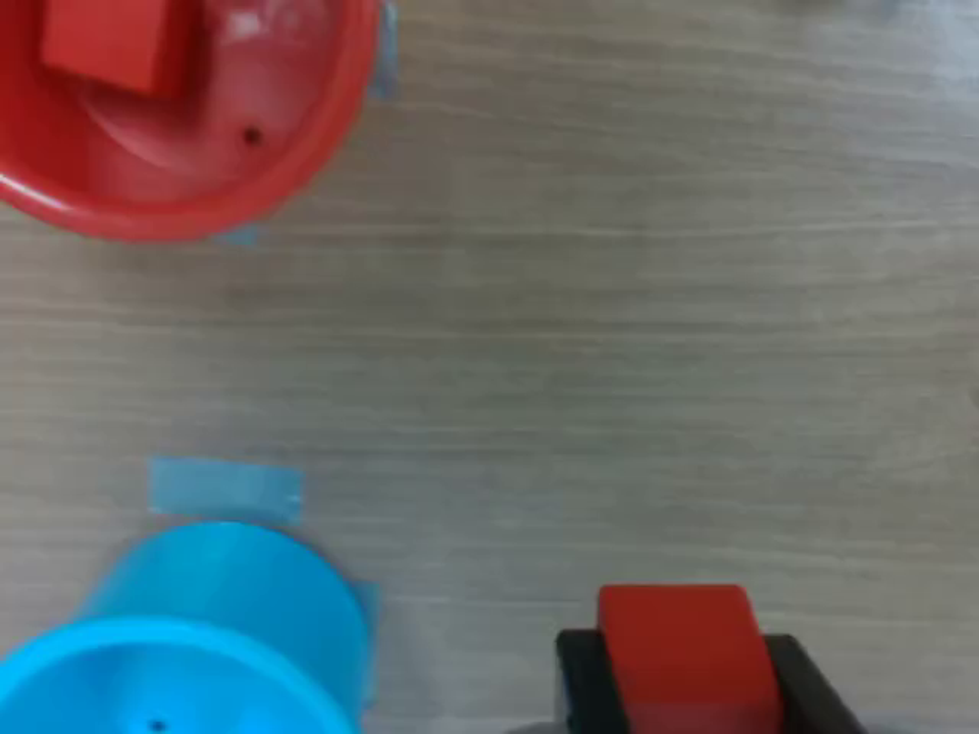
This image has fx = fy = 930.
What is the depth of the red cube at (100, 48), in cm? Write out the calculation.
Actual size ≈ 3.4 cm
Edge pixels: (42, 48), (193, 48)
Size in pixels = 193 − 42 = 151 px
Depth = focal length × actual size / size in pixels = 930 × 3.4 / 151 = 20.9 cm
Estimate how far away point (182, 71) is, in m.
0.231
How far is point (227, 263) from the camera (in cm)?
26.1
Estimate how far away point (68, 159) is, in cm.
20.4
